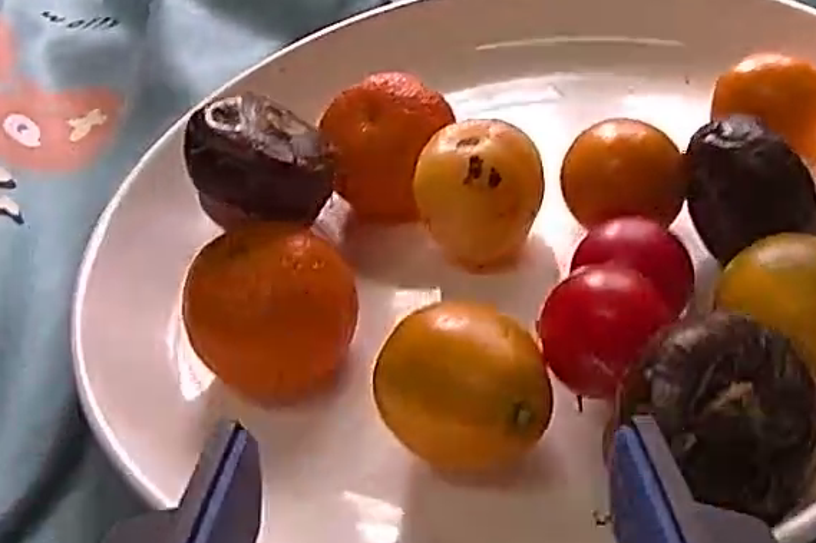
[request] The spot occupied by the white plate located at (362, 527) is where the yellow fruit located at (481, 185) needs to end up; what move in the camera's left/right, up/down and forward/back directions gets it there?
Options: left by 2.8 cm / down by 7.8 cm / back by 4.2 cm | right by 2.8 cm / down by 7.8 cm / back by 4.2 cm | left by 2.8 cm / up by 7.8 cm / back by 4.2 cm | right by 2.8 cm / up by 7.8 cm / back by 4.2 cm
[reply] left by 2.8 cm / down by 7.8 cm / back by 4.2 cm
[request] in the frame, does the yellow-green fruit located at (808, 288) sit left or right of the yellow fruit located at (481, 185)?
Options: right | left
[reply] right
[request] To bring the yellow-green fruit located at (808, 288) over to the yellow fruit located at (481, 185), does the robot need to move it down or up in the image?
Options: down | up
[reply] up
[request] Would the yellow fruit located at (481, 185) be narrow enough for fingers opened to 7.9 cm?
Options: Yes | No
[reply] Yes
